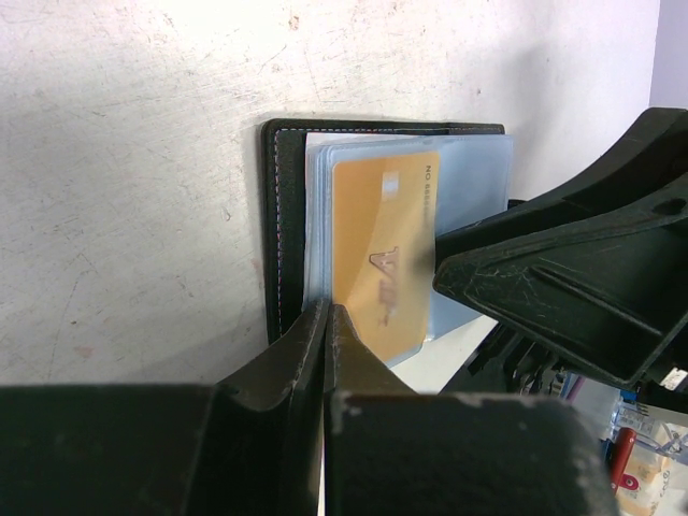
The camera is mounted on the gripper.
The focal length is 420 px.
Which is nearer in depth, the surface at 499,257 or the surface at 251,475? The surface at 251,475
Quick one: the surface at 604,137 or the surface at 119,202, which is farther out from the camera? The surface at 604,137
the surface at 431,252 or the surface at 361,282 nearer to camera The surface at 361,282
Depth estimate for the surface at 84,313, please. Approximately 10.1 cm
